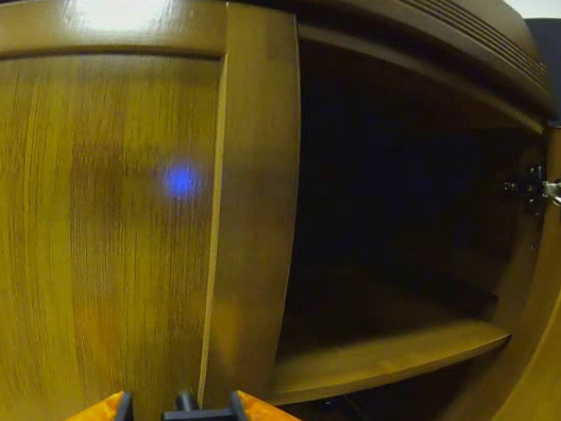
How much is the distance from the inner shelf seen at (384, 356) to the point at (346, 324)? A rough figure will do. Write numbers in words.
sixty-two millimetres
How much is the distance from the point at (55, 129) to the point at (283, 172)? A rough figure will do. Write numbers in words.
ninety-four millimetres
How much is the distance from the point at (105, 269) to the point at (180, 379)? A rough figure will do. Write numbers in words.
seventy-four millimetres
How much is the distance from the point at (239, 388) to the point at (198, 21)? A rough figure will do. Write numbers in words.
one hundred ninety-five millimetres
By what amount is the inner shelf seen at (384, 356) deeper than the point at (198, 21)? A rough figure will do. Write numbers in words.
one hundred thirteen millimetres
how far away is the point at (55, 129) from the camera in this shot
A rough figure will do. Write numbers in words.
one hundred five millimetres
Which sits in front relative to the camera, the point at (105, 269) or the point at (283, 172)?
the point at (105, 269)
